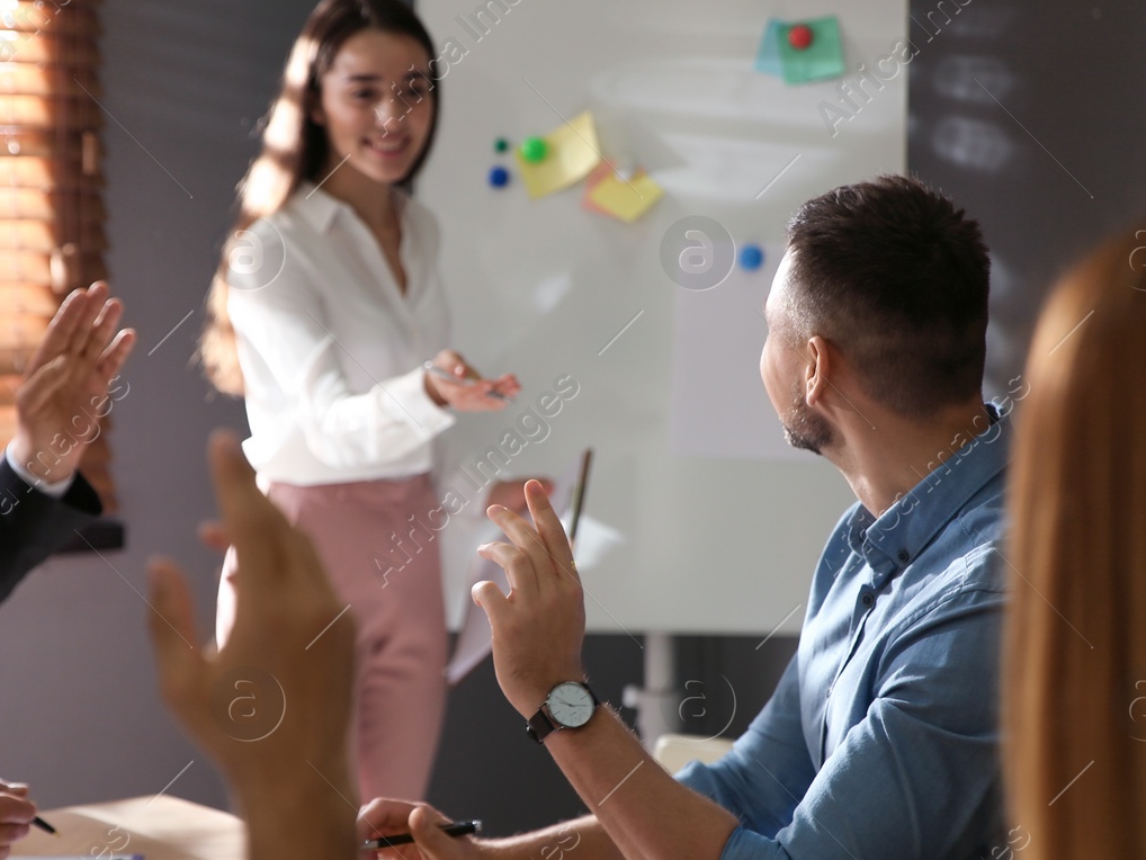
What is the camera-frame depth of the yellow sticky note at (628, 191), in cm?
293.4
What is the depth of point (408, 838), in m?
1.598
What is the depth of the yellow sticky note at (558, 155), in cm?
294.5
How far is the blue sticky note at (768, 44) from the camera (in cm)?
284.0
